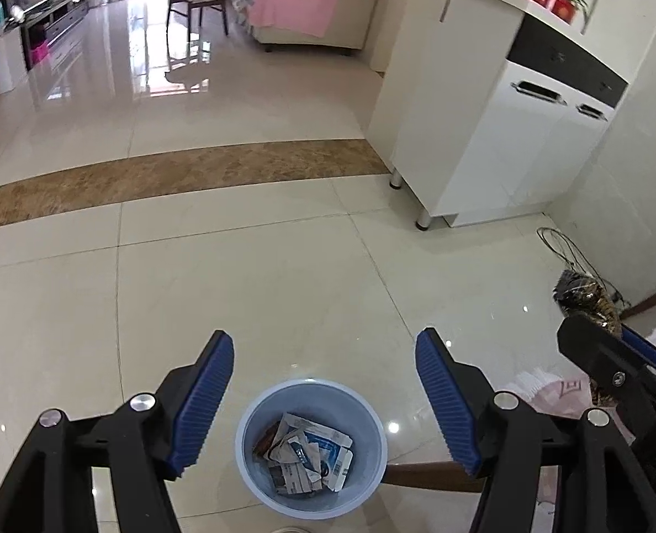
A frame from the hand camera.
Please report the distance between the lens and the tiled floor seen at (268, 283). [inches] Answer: About 36.8 inches
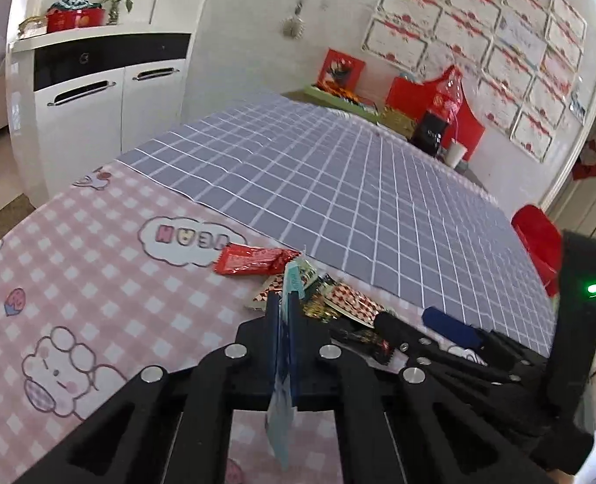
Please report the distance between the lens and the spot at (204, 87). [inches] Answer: About 47.0 inches
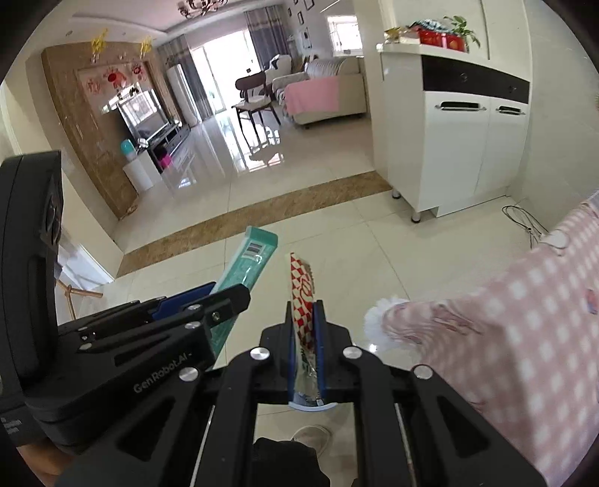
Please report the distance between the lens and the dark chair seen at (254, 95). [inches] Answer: About 99.4 inches
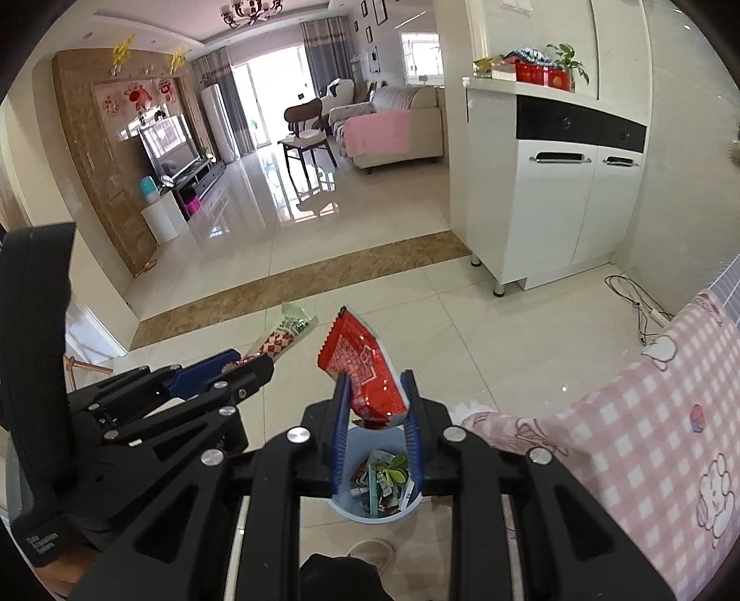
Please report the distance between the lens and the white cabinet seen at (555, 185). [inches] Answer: About 30.6 inches
